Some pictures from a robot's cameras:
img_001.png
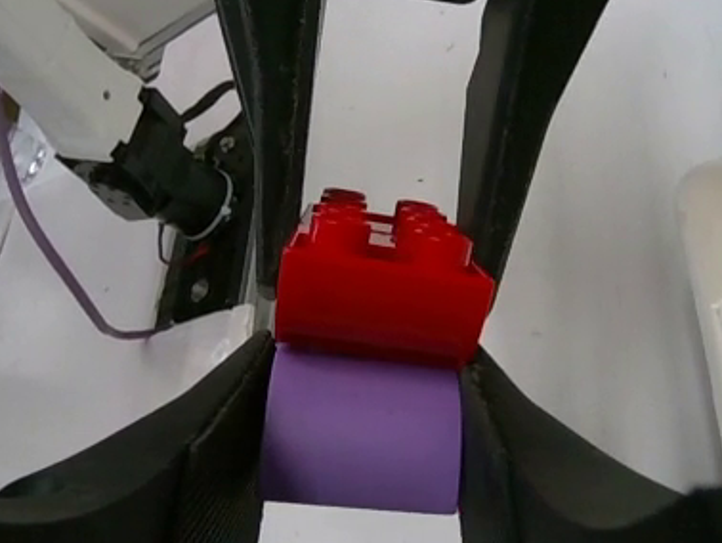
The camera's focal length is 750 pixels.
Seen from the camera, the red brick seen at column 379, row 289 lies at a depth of 111 mm.
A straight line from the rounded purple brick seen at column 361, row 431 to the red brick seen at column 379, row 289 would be 22 mm long.
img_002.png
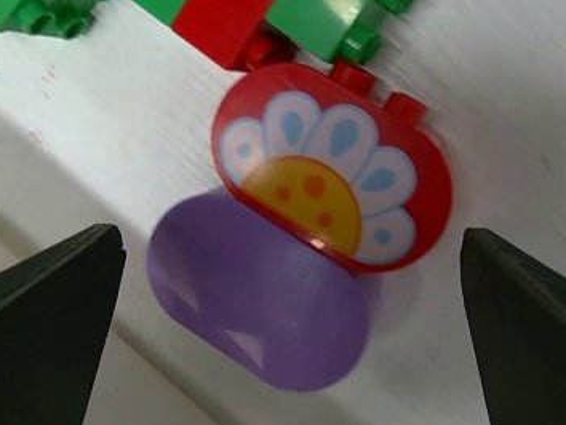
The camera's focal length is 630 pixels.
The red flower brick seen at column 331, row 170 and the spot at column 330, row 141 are 7 mm apart.
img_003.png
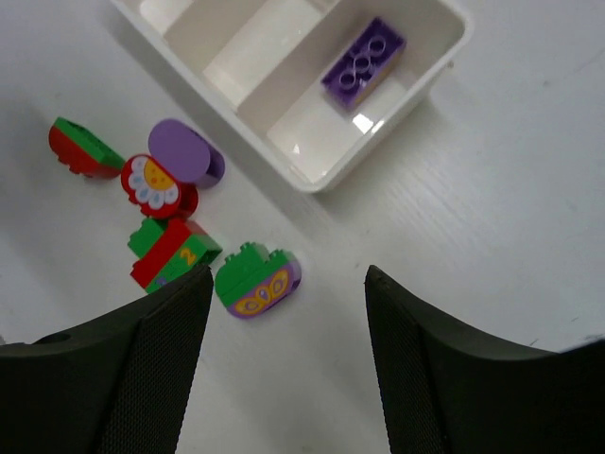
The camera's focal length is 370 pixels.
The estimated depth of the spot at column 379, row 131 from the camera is 229 mm.
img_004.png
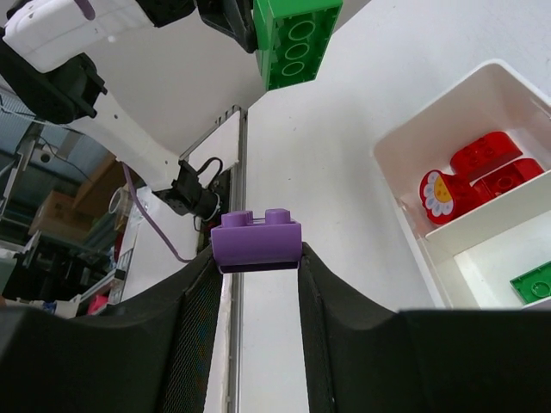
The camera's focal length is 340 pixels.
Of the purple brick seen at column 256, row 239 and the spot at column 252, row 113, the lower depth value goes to the purple brick seen at column 256, row 239.
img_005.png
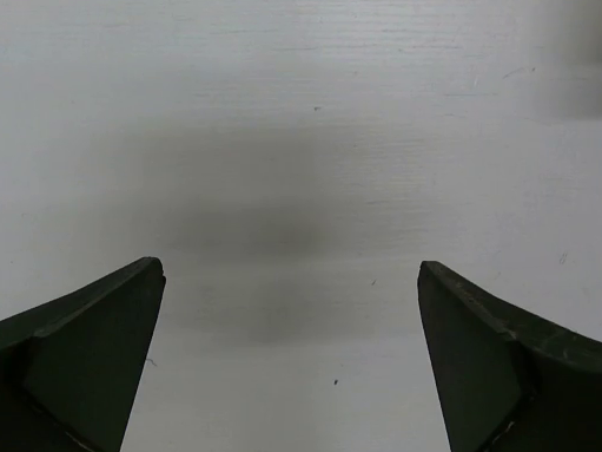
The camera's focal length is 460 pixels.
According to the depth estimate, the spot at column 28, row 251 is 259 mm from the camera.
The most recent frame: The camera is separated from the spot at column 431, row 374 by 305 mm.
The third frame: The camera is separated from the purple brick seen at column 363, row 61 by 288 mm.
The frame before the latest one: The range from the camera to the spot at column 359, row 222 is 458 mm.
